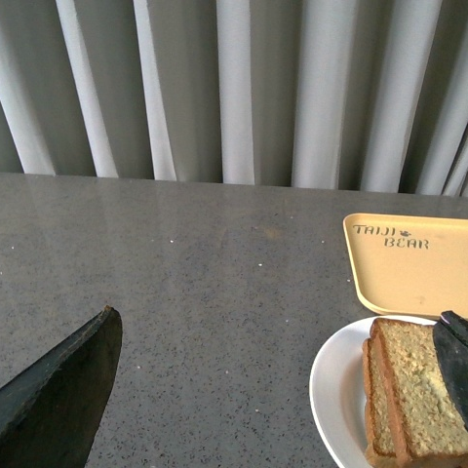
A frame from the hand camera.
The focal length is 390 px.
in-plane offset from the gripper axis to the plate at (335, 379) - 3.0 inches to the right, then 8.2 inches down.
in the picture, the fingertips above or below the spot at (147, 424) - Above.
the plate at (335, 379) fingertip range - 10.6 inches.
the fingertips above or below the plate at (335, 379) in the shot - Above.
